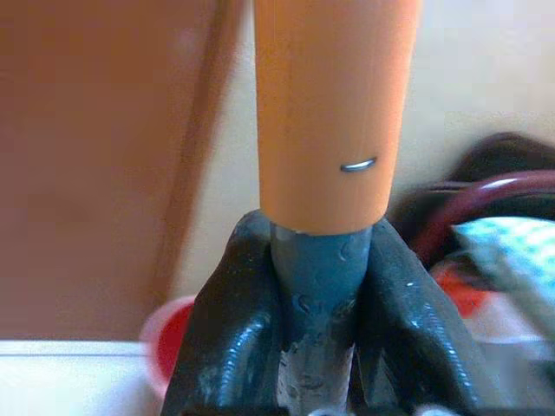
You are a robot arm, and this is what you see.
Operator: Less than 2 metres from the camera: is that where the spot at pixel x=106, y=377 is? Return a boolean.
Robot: true
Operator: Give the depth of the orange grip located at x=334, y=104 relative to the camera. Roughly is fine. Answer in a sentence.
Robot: The photo places the orange grip located at x=334, y=104 at a depth of 0.05 metres.
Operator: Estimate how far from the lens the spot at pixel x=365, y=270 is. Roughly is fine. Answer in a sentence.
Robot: The camera depth at the spot at pixel x=365, y=270 is 0.07 metres.
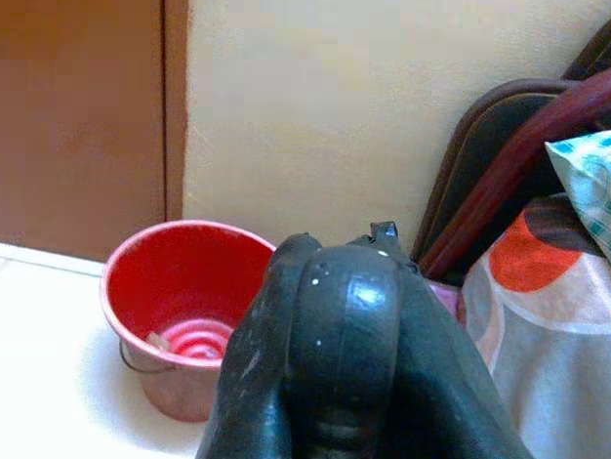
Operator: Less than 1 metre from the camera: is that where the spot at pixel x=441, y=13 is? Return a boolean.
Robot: true
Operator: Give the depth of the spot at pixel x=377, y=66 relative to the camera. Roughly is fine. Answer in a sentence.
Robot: The photo places the spot at pixel x=377, y=66 at a depth of 0.56 metres.
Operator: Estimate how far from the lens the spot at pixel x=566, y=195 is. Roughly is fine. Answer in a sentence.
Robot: The camera depth at the spot at pixel x=566, y=195 is 0.48 metres.
